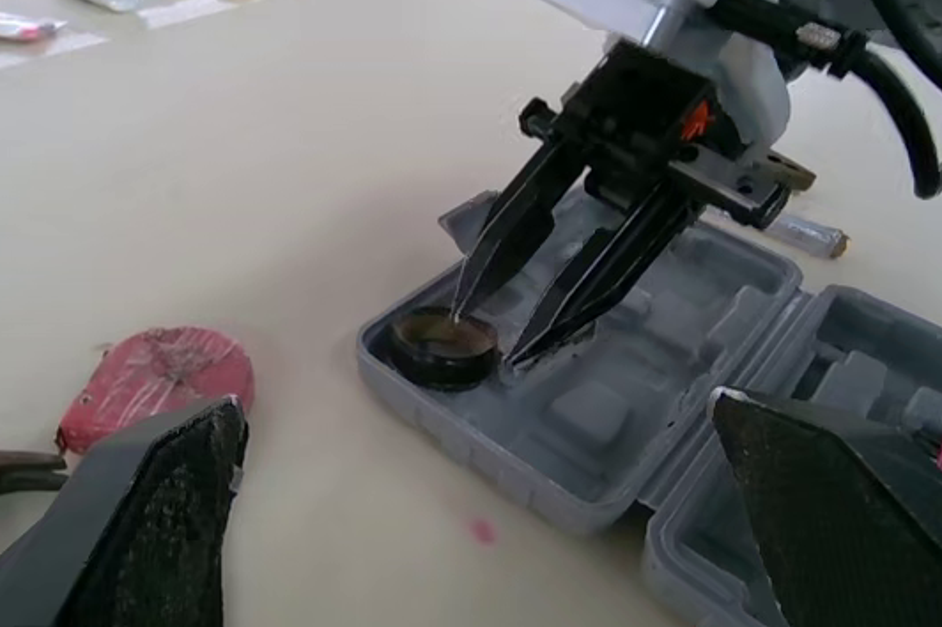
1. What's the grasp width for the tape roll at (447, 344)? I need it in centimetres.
approximately 4.3 cm
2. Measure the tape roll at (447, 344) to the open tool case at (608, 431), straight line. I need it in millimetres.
approximately 66 mm
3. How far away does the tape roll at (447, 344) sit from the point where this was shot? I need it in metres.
approximately 0.262 m
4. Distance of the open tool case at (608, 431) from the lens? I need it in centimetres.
approximately 24.7 cm
